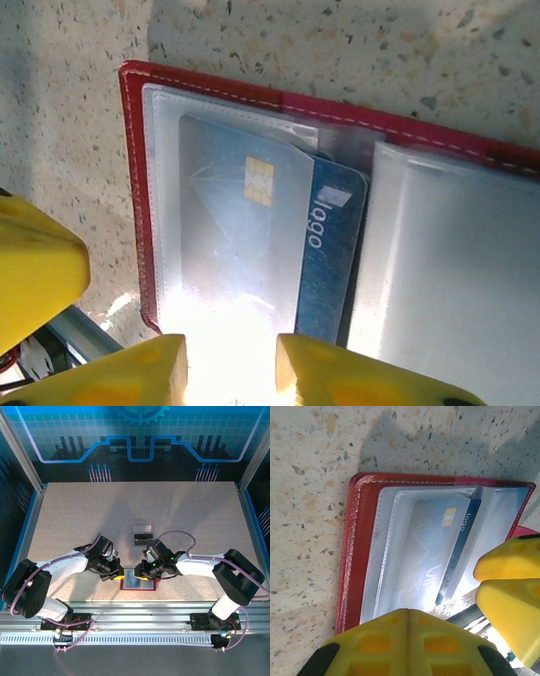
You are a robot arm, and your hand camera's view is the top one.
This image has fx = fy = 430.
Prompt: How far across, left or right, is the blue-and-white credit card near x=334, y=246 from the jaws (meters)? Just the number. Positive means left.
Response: -0.023

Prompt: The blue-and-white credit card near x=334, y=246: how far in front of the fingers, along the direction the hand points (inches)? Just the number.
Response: 0.5

